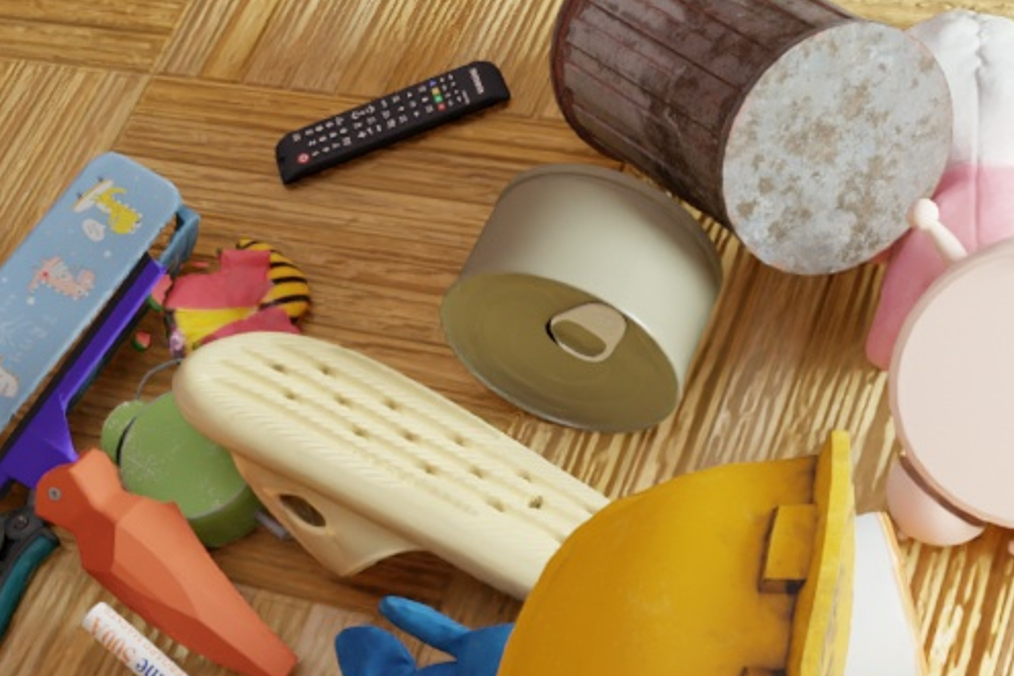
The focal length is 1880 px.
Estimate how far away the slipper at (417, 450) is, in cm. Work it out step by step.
Opposite edges: (183, 359), (539, 579)
Real span parallel to the image plane ≈ 21.1 cm
Apparent span = √((539 - 183)² + (579 - 359)²) = 418 px
Distance from the camera = focal length · real span / apparent span = 1880 · 21.1 / 418 = 94.9 cm
